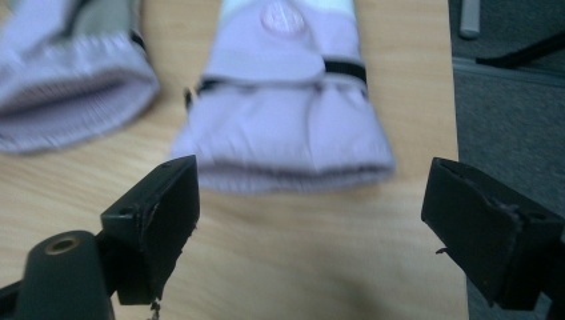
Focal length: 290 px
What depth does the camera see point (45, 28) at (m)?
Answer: 0.207 m
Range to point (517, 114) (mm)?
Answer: 975 mm
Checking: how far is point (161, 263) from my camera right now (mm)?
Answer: 70 mm
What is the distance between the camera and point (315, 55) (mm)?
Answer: 167 mm
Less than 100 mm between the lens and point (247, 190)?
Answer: no
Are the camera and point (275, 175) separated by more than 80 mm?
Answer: yes
